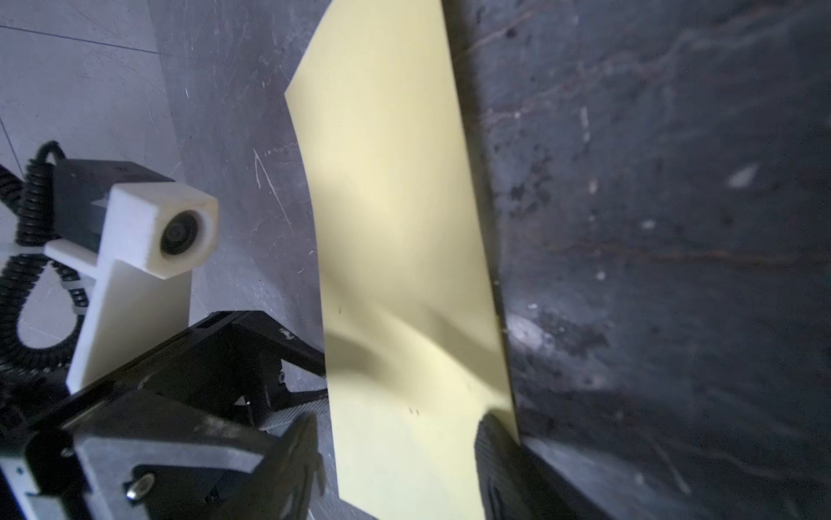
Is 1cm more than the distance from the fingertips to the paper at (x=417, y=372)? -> nope
